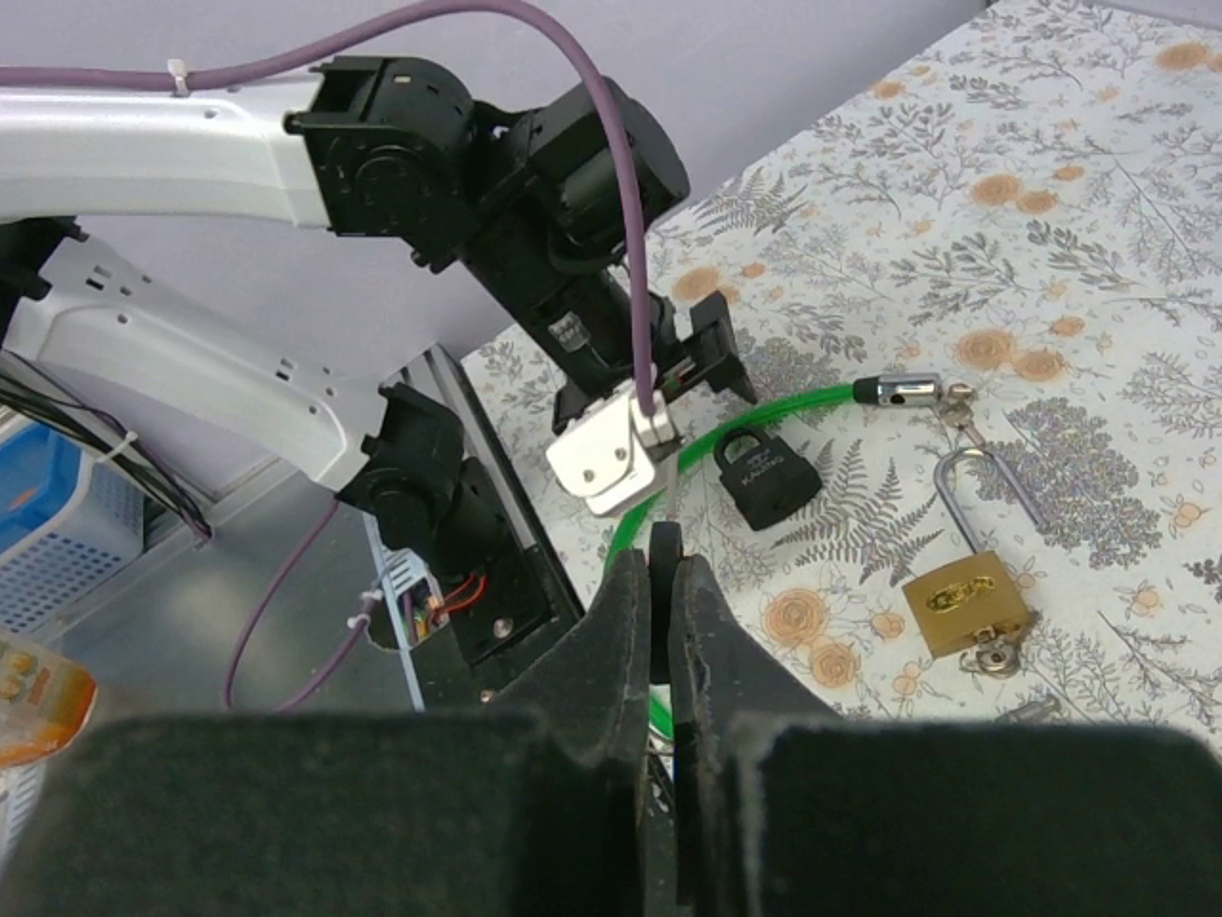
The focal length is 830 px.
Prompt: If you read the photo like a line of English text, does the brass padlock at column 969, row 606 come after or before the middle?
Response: after

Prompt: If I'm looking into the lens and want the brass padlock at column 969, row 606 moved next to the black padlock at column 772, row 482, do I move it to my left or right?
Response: right

